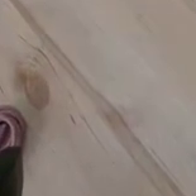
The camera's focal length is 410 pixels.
### Report the depth value at the spot at pixel (142, 136). Give it in inches. Return JSON.
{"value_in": 9.7}

### Checking: how far is the spot at pixel (110, 176) from my camera right now in inches? Return JSON.
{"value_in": 9.6}

### Depth estimate for the spot at pixel (142, 65), please. Give it in inches. Return JSON.
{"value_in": 10.3}

### How far from the camera would you say the spot at pixel (139, 13) is in inches? Return JSON.
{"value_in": 10.8}

### What distance is the spot at pixel (73, 115) from the camera at in inches? Return JSON.
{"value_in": 10.4}

### the depth at the spot at pixel (41, 157) in inches? Return JSON.
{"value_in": 10.3}

